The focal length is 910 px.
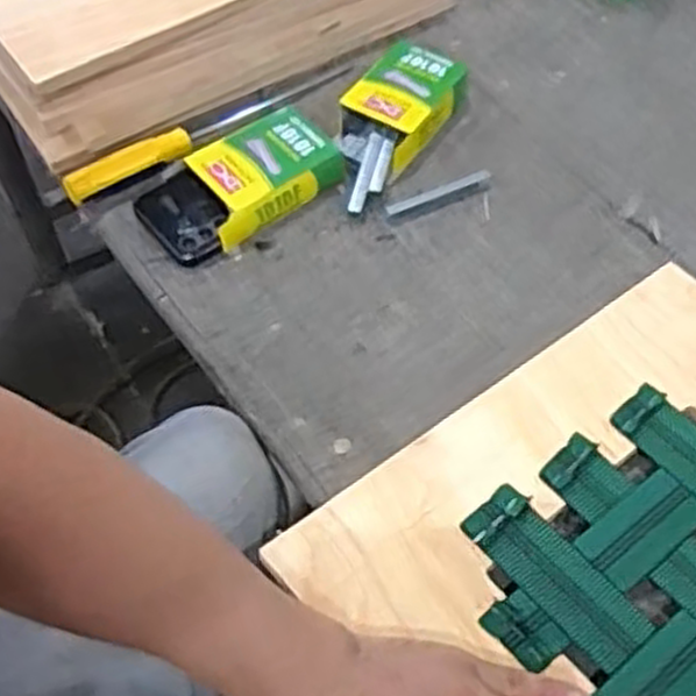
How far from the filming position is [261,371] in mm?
678

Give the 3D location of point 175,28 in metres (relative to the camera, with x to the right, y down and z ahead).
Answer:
(-0.145, -0.268, 0.782)

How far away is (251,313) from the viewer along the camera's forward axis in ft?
2.329

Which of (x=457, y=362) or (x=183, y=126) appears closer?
(x=457, y=362)

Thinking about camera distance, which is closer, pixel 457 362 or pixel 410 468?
pixel 410 468

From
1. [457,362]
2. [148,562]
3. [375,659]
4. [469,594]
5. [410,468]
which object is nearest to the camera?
[148,562]

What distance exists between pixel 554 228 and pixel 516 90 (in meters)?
0.179

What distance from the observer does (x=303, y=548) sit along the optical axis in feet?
1.891

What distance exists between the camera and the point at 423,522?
59.0cm

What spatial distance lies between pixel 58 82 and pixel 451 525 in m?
0.472

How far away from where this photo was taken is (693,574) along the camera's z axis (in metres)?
0.567

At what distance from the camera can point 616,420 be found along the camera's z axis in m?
0.632

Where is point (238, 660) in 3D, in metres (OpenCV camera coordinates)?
(-0.055, 0.156, 0.451)

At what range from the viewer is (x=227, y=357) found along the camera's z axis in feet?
2.249

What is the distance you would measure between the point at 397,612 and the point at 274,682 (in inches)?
4.50

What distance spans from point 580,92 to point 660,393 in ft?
1.170

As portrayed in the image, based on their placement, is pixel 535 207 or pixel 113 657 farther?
pixel 535 207

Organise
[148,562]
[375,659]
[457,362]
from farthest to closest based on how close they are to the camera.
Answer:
[457,362], [375,659], [148,562]

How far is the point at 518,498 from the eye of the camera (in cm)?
59.5

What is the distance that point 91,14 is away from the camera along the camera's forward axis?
2.582 ft

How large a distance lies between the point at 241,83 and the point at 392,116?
0.152 metres

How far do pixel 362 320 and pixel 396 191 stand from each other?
0.441 ft

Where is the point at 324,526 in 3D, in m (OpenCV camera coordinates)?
(-0.015, 0.117, 0.589)
